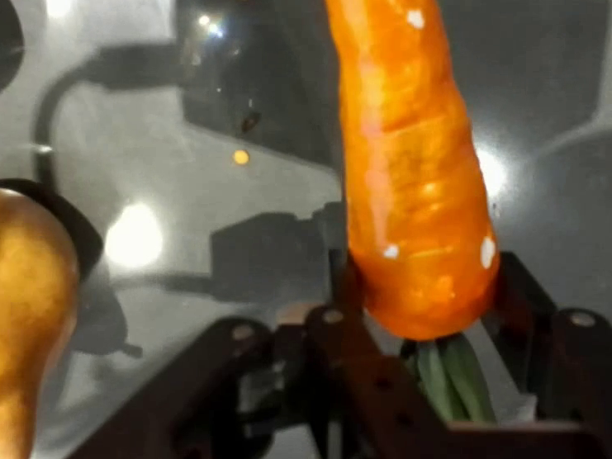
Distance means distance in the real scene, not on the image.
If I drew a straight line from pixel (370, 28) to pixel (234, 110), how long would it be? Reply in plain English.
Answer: Pixel (234, 110) lies at a distance from pixel (370, 28) of about 0.092 meters.
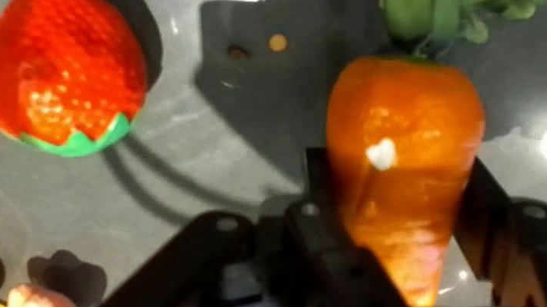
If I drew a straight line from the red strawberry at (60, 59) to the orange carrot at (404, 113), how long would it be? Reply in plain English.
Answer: The orange carrot at (404, 113) lies at a distance from the red strawberry at (60, 59) of about 0.088 meters.
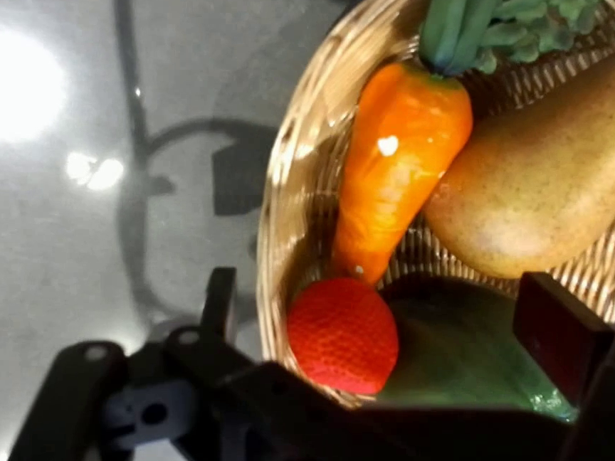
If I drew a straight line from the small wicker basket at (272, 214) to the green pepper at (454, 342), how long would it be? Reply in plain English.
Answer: The green pepper at (454, 342) lies at a distance from the small wicker basket at (272, 214) of about 0.089 meters.
